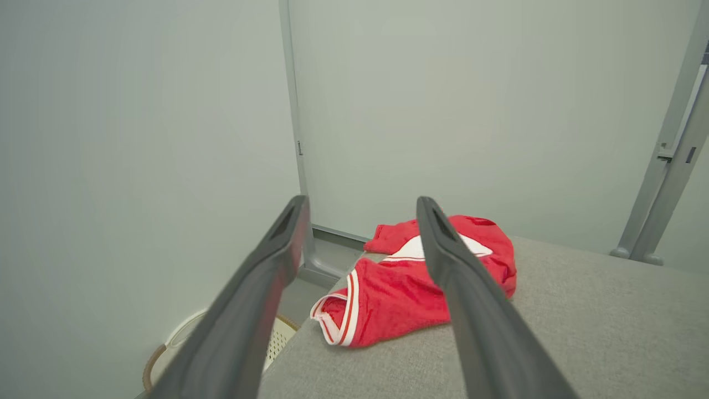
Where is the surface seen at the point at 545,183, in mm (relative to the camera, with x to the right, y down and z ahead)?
(478, -20, 665)

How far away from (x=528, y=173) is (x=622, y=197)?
0.203 metres

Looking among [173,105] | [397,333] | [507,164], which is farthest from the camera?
[507,164]

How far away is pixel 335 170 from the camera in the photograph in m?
0.947

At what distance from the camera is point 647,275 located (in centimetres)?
35.9

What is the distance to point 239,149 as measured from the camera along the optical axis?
58.1 centimetres

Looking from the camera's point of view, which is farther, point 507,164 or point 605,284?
point 507,164

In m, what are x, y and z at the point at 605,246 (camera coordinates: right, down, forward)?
(0.623, 0.139, 0.649)

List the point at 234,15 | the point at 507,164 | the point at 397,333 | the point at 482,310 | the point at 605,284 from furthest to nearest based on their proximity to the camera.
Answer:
the point at 507,164
the point at 234,15
the point at 605,284
the point at 397,333
the point at 482,310

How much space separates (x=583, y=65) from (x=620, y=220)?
37.2 centimetres

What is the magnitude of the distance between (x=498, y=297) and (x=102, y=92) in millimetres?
523

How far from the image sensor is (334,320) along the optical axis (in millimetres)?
307

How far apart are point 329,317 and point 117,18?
50.1cm

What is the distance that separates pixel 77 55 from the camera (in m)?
0.335

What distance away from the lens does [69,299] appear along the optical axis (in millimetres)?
375

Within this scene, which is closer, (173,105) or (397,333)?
(397,333)

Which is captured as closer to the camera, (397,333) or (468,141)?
(397,333)

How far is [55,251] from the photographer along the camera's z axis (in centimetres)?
35.3

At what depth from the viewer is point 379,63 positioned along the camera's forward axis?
0.753 m

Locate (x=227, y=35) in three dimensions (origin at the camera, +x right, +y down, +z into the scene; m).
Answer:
(-0.242, -0.298, 0.507)

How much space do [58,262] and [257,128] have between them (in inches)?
15.86

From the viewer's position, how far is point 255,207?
2.146ft

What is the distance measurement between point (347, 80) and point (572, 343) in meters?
0.775
